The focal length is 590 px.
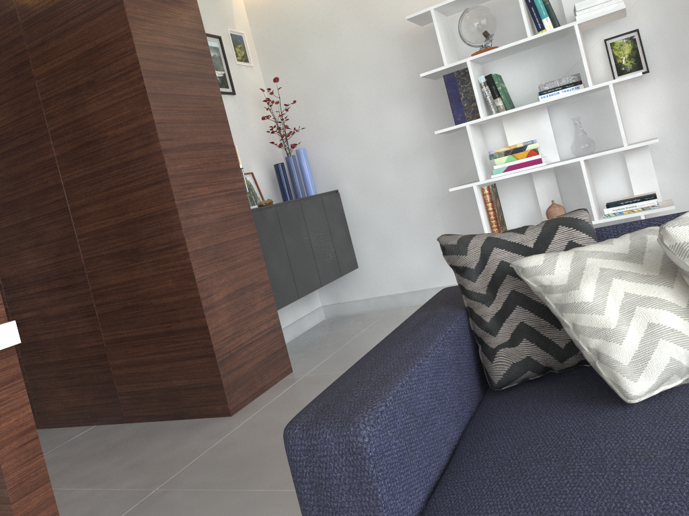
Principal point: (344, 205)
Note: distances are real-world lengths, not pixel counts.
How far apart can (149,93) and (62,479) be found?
5.60 feet

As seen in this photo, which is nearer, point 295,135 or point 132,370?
point 132,370

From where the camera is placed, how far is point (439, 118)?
3.89 meters

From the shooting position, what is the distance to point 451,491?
3.46 feet

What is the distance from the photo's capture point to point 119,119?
9.24 ft

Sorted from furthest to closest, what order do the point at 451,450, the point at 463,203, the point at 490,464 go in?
the point at 463,203
the point at 451,450
the point at 490,464

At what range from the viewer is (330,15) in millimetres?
4138

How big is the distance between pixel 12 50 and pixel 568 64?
3077 mm

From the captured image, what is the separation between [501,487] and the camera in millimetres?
1007

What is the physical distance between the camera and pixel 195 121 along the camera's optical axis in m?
2.97

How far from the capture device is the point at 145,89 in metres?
2.72

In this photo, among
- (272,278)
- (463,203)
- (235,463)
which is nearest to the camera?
(235,463)

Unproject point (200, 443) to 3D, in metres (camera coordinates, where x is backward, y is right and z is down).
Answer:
(-2.50, -0.61, 1.00)

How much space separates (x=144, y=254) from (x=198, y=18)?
4.24 feet

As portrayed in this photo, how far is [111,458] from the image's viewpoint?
2.59 m

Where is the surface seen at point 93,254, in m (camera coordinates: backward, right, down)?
(-3.01, -1.27, 0.25)

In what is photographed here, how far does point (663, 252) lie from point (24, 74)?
303 centimetres

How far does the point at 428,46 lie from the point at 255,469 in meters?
2.78

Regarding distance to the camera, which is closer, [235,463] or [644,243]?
[644,243]

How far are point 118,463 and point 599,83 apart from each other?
3.17 m

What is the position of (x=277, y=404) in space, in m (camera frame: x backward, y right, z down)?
(-2.75, -0.31, 0.92)

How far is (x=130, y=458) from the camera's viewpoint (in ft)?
8.30

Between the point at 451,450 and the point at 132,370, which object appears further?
the point at 132,370
